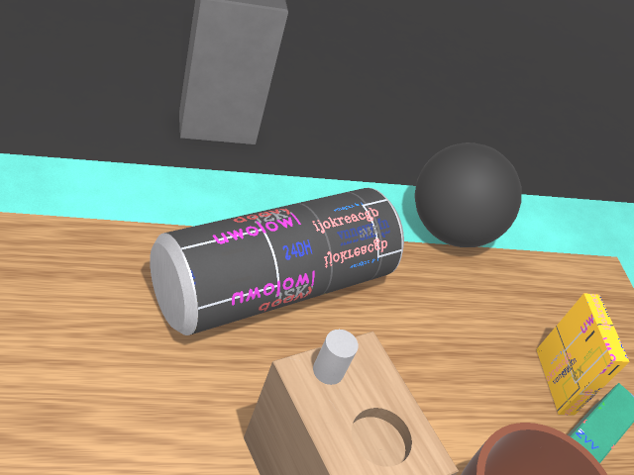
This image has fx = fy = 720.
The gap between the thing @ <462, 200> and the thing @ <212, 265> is 4 centimeters.
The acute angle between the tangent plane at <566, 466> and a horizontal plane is 88 deg.
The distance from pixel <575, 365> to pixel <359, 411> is 16 centimeters.
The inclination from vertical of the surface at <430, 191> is 14 deg.
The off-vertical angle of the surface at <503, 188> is 53 deg.
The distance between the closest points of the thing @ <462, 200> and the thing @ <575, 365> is 7 centimeters.
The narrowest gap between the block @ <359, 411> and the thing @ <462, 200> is 13 centimeters.
